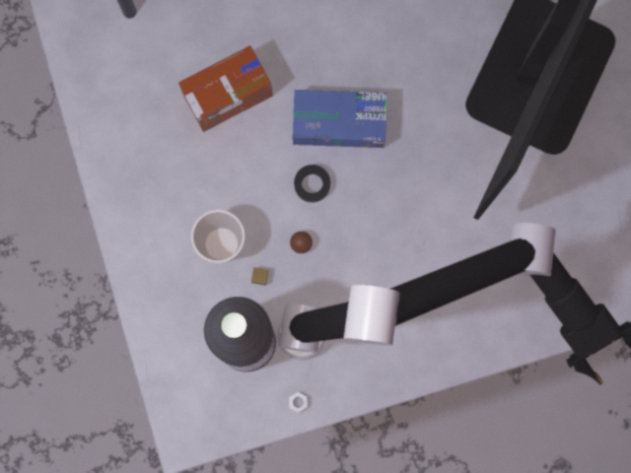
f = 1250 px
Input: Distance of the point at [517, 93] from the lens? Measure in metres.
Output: 1.90 m
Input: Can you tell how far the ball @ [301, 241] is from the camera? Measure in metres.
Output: 1.84 m
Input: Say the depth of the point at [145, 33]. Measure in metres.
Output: 1.93 m
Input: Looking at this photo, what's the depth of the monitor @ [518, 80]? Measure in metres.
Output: 1.91 m
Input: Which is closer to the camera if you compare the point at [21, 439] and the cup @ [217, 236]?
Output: the cup @ [217, 236]
